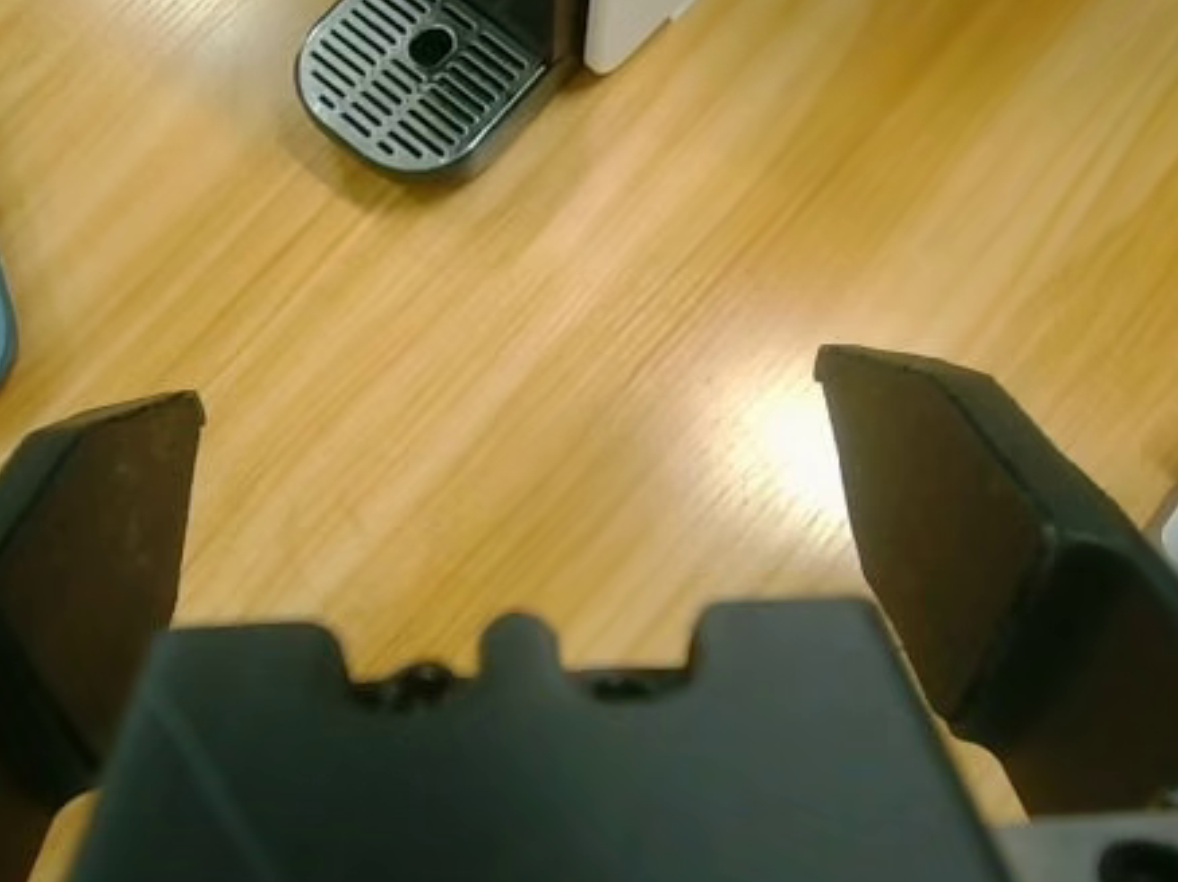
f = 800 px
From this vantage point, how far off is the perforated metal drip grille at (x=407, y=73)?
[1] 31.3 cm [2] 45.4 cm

[1] 31.3 cm

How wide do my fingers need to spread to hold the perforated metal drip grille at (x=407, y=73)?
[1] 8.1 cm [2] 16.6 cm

[1] 8.1 cm

